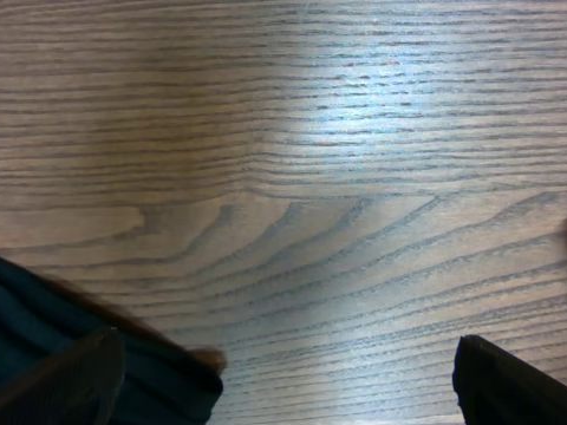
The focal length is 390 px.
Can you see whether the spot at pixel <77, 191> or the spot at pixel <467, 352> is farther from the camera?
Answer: The spot at pixel <77, 191>
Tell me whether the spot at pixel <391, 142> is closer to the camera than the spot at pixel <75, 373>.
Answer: No
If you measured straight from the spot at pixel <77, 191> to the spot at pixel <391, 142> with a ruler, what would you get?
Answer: ~5.5 in
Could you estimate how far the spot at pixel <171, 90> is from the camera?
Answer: ~6.3 in
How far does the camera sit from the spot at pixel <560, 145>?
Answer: ~6.5 in
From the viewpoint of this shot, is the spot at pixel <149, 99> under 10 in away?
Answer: Yes
